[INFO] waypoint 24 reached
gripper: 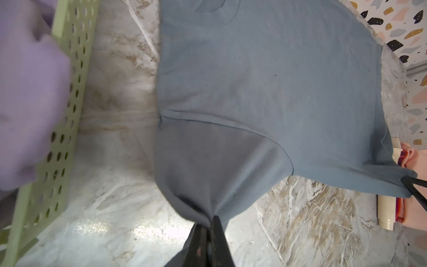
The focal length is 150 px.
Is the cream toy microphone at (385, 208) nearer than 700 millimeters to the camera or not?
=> Yep
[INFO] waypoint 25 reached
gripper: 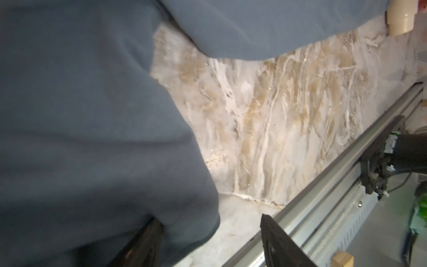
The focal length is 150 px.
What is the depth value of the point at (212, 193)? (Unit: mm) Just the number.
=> 108
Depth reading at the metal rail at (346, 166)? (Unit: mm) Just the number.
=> 225
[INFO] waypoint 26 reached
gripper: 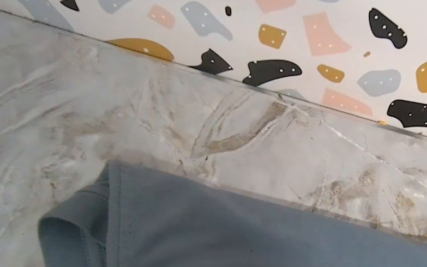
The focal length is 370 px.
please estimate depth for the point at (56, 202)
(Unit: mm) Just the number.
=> 272
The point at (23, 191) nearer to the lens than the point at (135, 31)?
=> Yep
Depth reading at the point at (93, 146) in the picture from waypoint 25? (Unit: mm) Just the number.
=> 75
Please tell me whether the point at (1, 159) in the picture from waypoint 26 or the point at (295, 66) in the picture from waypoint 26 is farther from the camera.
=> point at (295, 66) in the picture from waypoint 26
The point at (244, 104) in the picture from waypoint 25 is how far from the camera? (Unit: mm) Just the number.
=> 123
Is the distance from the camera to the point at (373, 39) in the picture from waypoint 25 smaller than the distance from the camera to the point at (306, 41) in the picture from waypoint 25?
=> Nope
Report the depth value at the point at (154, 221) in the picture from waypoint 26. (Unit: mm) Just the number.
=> 258
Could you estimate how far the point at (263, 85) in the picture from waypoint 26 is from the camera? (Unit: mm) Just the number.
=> 367
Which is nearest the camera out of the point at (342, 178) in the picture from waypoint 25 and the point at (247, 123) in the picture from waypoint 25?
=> point at (247, 123) in the picture from waypoint 25
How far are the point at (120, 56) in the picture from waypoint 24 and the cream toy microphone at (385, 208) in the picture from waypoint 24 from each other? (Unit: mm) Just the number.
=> 678
